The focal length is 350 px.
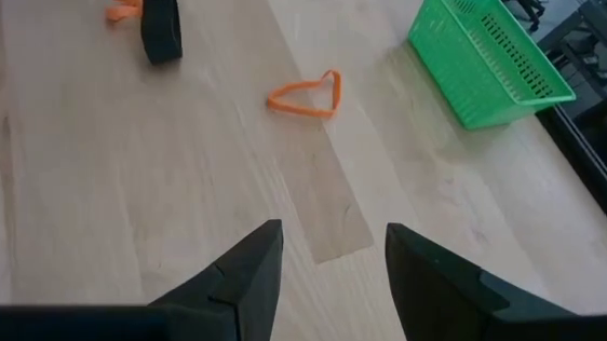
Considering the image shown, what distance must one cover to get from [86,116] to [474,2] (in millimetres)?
396

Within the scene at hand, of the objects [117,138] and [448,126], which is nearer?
[117,138]

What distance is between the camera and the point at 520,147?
364 mm

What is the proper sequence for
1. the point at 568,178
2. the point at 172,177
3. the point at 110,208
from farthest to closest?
the point at 568,178 > the point at 172,177 > the point at 110,208

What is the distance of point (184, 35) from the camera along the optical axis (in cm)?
25.6

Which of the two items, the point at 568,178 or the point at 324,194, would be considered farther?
the point at 568,178

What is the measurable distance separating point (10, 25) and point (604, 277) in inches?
19.43

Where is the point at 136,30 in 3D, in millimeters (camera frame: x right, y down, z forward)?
(-115, -96, 240)

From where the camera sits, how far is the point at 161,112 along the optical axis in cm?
21.7

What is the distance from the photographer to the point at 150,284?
0.17 m

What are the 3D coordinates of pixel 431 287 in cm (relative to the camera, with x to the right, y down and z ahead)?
(2.8, 2.6, 7.6)

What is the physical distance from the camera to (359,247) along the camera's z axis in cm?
22.6

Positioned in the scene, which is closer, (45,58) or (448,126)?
(45,58)

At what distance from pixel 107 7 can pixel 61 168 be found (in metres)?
0.13

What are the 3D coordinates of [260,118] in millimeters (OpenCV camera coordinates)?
(-30, -37, 246)

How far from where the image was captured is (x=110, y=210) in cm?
17.7

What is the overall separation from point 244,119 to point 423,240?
17.4cm

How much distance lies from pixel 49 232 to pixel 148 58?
4.60 inches

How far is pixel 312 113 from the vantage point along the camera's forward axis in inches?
10.37

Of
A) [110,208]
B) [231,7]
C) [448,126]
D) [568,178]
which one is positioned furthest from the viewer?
[568,178]

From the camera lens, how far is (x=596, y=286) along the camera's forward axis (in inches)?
11.86

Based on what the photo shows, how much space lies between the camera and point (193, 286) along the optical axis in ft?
0.21

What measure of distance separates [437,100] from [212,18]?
0.729ft
